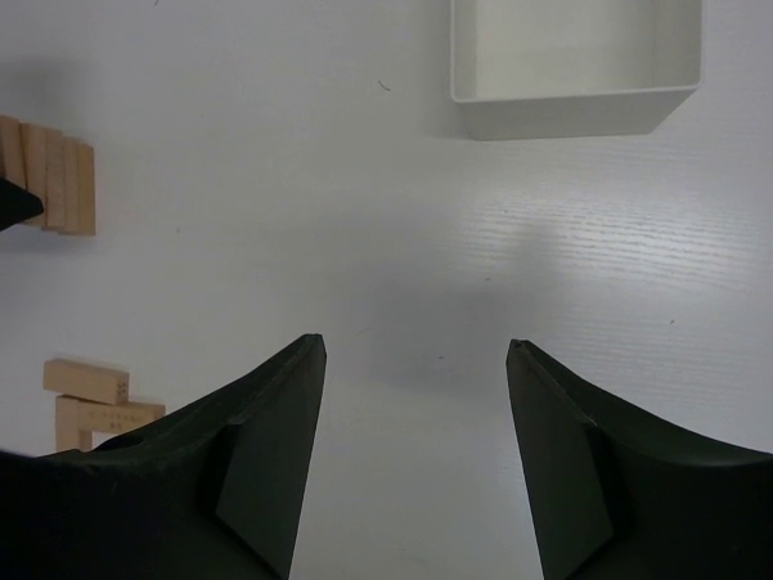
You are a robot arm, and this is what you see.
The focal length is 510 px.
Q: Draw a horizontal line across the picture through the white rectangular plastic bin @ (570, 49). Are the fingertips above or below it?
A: below
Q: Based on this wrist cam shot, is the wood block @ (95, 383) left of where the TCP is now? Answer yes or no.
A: yes
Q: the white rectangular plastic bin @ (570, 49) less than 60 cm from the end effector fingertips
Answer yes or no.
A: yes
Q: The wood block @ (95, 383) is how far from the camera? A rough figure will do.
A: around 42 cm
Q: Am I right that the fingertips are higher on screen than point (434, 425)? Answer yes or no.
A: yes
